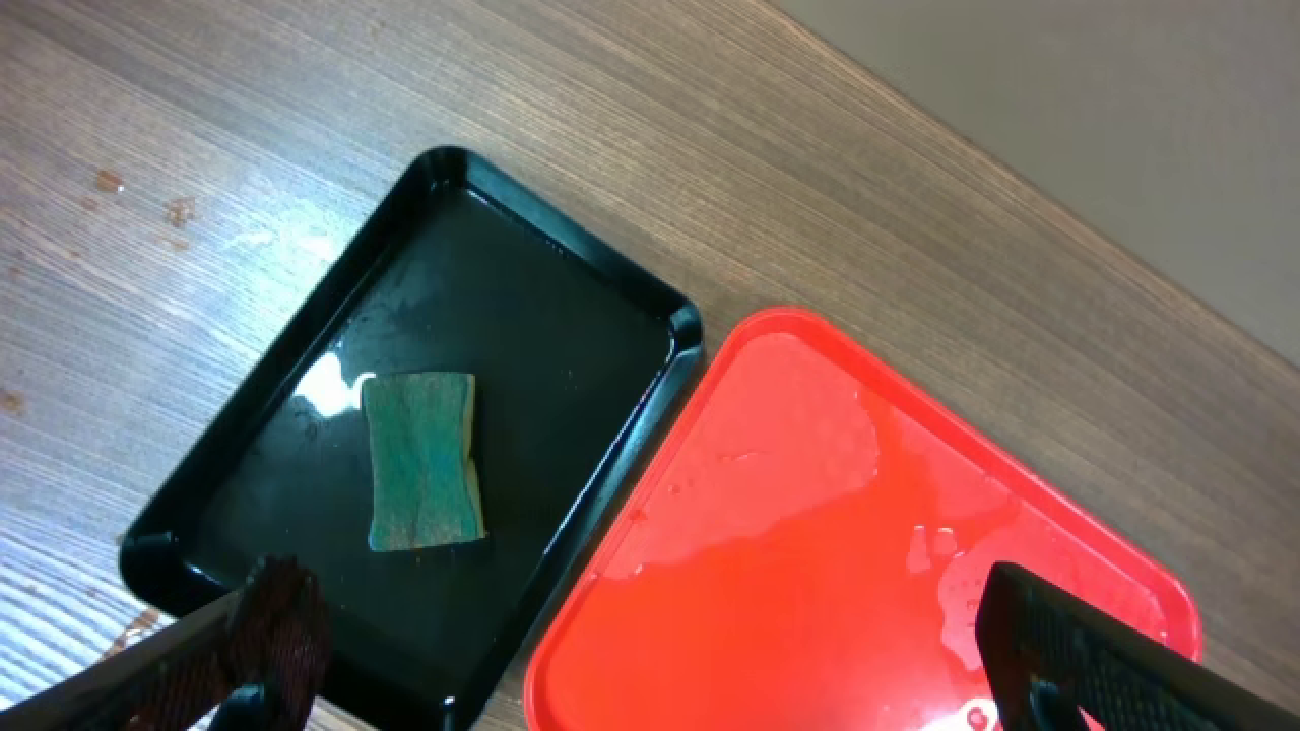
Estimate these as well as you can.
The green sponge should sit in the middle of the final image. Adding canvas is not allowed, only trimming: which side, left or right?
right
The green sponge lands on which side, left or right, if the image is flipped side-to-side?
right
